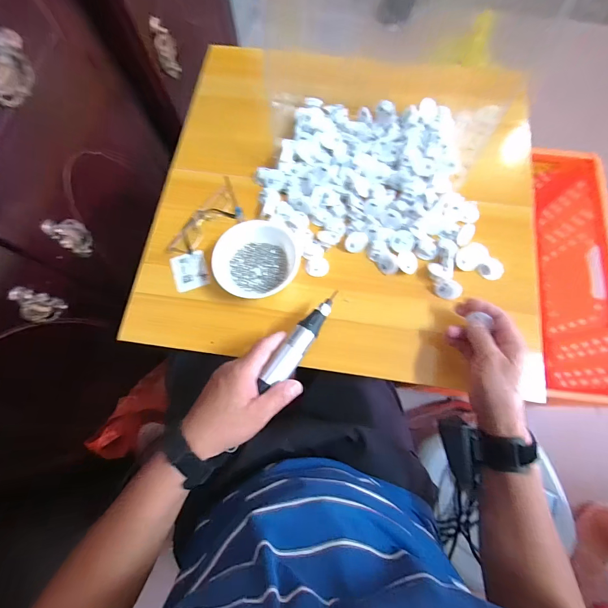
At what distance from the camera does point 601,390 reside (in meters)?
0.700

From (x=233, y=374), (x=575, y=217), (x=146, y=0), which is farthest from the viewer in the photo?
(x=575, y=217)

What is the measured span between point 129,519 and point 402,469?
1.162ft

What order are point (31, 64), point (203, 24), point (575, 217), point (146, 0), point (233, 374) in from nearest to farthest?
point (233, 374)
point (31, 64)
point (146, 0)
point (203, 24)
point (575, 217)

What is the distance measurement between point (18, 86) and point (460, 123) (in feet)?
1.912

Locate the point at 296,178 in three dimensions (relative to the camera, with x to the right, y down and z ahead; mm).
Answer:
(-12, -202, 524)

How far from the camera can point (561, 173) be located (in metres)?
0.836

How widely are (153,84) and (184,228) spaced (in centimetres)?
27.9

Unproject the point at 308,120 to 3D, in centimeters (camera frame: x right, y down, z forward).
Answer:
(0.8, -29.8, 52.7)

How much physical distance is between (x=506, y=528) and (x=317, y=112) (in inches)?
24.74

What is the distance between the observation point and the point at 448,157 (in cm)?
51.5

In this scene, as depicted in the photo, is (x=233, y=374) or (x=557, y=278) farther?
(x=557, y=278)

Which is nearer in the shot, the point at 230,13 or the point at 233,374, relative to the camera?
the point at 233,374

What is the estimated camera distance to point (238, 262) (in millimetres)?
481

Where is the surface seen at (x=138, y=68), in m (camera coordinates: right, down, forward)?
(-0.271, -0.385, 0.529)

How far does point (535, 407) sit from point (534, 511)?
3.063ft

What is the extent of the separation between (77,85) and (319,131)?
349 mm

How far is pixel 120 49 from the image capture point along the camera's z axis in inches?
19.22

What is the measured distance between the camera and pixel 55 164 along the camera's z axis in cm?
44.2

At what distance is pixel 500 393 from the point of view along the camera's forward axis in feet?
1.185

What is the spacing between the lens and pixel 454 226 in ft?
1.626

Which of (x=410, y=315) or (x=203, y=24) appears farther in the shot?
(x=203, y=24)

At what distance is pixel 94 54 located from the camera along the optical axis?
0.453 m
